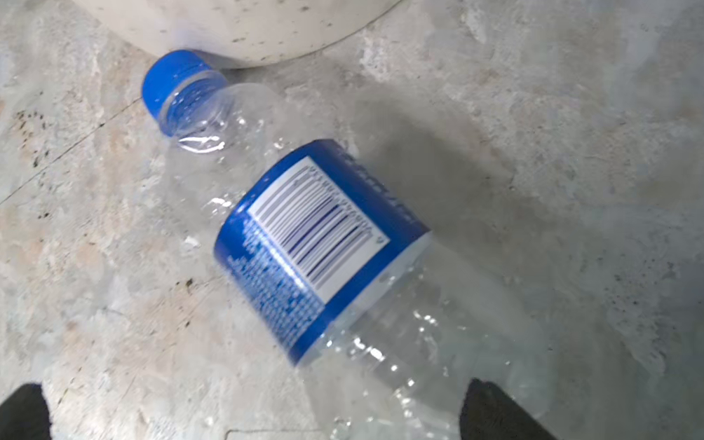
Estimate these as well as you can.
What distance separates pixel (179, 58) from the camera (inches)? Just the number. 6.6
the depth at pixel (111, 416) (inches)? Just the number. 7.4
How far away from the viewer does pixel (482, 241) sit (inches)? Just the number. 7.4
Could you estimate how far pixel (578, 19) is from the camera (inches)? Just the number. 7.6
Give me the direct distance from pixel (482, 241) to pixel (300, 408). Answer in inches. Just the number. 3.4
how far away is pixel (300, 408) from the camera in this shot
Answer in inches. Just the number. 7.3
the depth at pixel (94, 151) (inches)? Just the number. 8.0
